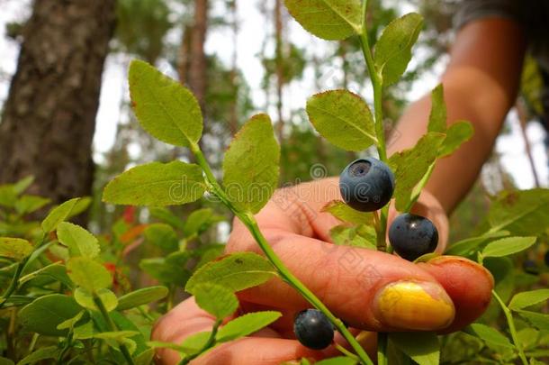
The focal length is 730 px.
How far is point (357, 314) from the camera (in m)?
0.116
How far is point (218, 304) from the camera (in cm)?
9.8
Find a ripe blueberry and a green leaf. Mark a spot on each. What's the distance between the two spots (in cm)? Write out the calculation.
Ripe blueberry: at (366, 184), depth ≈ 11.0 cm
Green leaf: at (157, 185), depth ≈ 11.1 cm
Difference across the image ≈ 3.2 cm
Depth difference = 11.1 − 11.0 = 0.1 cm
Total distance = √(difference across the image² + depth difference²) = √(3.2² + 0.1²) = 3.2 cm
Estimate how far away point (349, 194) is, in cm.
11.4
